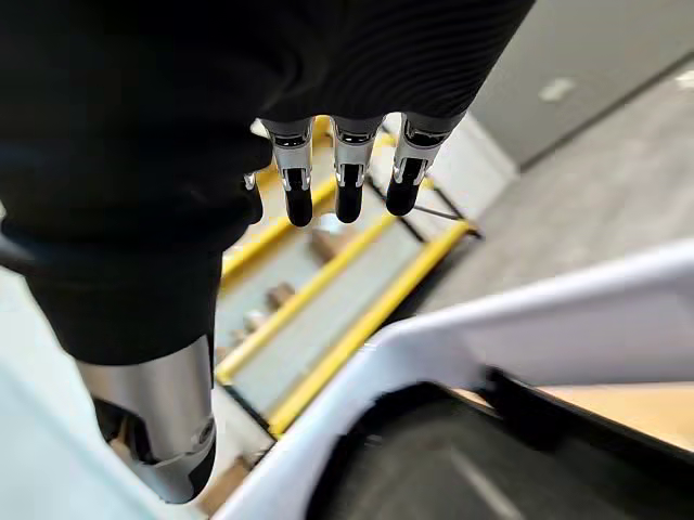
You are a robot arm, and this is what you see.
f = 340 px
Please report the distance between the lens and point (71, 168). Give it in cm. 4.5
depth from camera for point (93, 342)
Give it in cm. 6.2
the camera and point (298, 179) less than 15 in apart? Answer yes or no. Yes
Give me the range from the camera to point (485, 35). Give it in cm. 6.6
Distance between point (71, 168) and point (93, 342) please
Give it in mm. 32
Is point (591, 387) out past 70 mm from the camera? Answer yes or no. Yes
